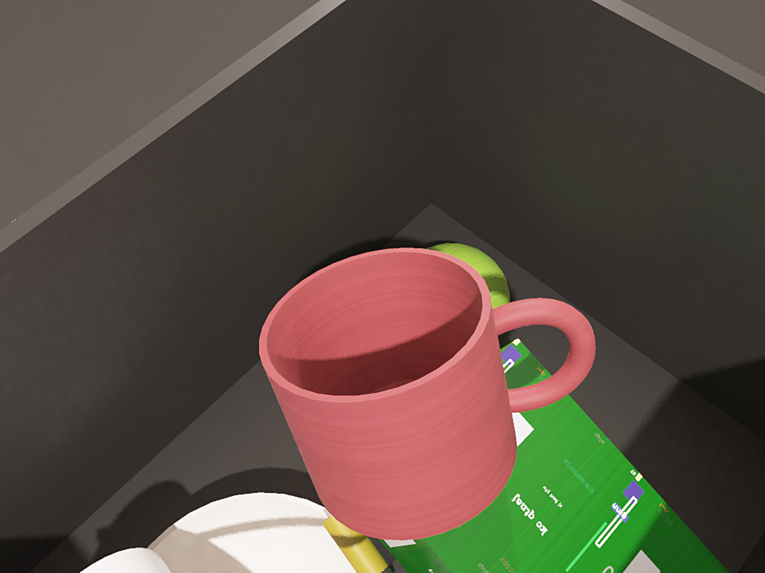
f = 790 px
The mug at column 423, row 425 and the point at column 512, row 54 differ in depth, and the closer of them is the mug at column 423, row 425.
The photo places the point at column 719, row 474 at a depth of 45.3 cm.
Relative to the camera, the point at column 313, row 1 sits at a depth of 66.4 cm.
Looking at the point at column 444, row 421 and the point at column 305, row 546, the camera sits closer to the point at column 444, row 421.
